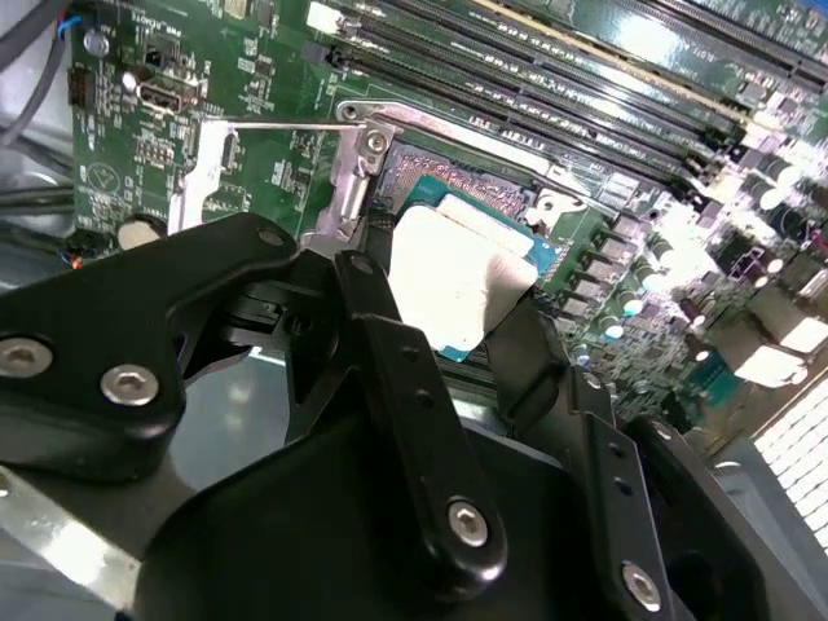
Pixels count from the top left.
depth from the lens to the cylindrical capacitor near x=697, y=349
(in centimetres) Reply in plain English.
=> From where the picture was taken, the cylindrical capacitor near x=697, y=349 is about 23.2 cm away.
